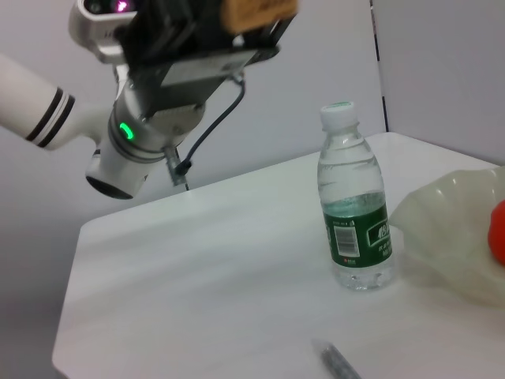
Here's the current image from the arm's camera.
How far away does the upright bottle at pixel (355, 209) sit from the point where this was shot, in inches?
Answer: roughly 16.8 in
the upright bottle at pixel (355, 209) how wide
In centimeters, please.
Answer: roughly 5.8 cm
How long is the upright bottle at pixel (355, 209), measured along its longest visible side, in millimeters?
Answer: roughly 177 mm
